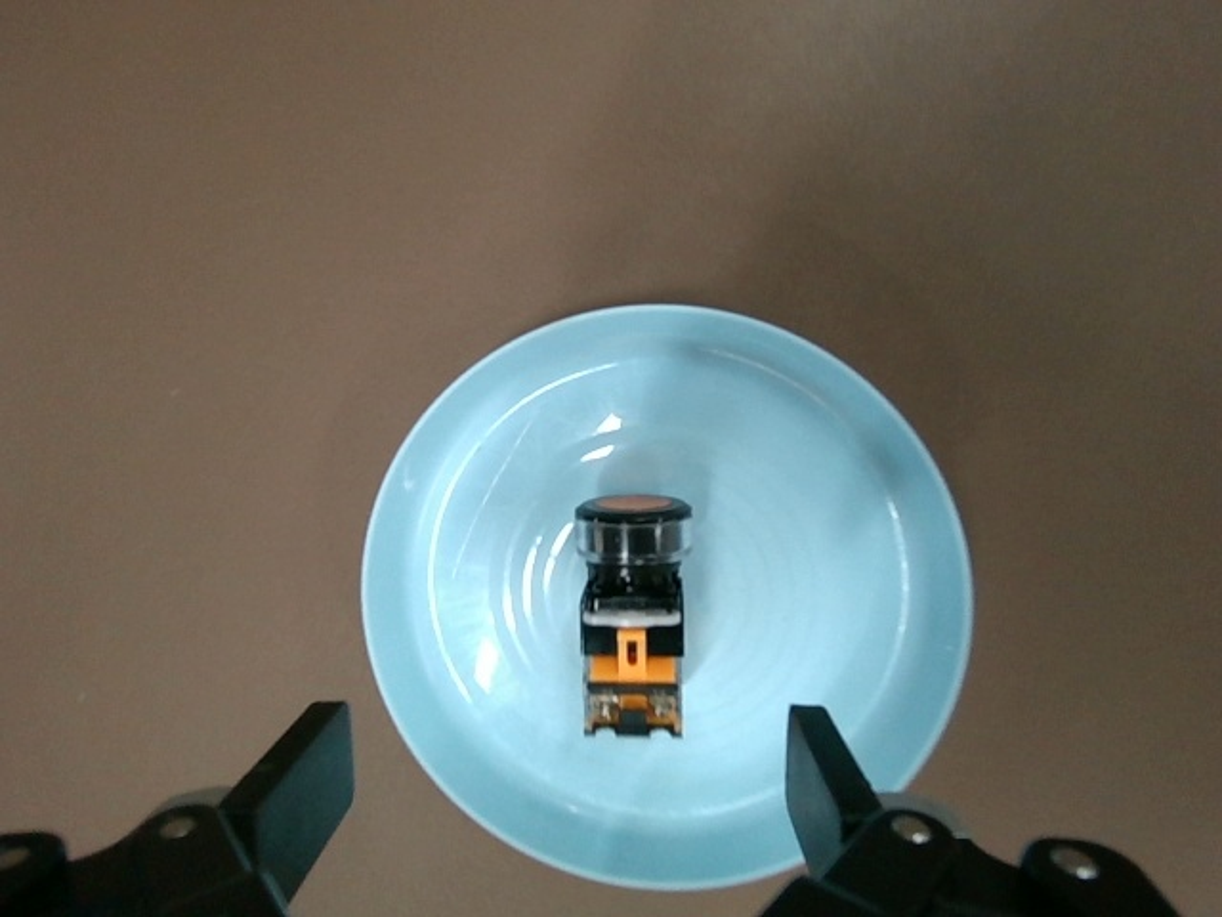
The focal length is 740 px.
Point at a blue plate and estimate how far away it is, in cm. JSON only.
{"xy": [825, 568], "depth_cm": 22.9}
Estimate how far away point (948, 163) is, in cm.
21.3
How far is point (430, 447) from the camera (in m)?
0.23
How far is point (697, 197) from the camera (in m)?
0.22
